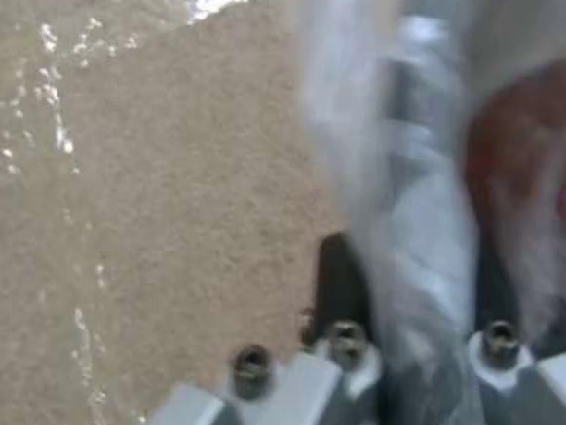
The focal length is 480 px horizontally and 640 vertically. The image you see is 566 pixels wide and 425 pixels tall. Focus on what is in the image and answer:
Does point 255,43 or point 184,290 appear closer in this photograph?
point 184,290

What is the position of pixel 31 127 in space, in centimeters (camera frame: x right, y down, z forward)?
(-17.4, -4.5, 36.3)

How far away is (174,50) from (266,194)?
11.7 centimetres

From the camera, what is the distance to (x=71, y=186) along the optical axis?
0.351 m

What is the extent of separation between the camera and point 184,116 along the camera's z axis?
1.215 ft

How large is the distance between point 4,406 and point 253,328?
15.2 cm

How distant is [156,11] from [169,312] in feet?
0.611

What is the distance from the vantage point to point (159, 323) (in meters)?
0.324

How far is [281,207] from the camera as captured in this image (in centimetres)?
34.8

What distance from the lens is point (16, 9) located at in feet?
1.292

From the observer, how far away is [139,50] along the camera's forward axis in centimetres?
38.8

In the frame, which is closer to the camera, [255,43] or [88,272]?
[88,272]

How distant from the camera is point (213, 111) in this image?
0.372 meters

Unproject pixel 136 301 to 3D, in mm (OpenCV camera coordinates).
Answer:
(-94, 44, 329)

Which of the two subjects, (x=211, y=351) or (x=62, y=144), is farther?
(x=62, y=144)

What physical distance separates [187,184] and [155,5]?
0.124 meters

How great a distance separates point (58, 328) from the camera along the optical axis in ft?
1.067

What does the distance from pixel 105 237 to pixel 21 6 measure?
16.1 cm

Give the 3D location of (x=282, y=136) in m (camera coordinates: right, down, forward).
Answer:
(0.001, -0.043, 0.365)

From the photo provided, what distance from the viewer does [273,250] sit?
33.8 centimetres

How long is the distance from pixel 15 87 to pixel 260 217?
19.1 centimetres
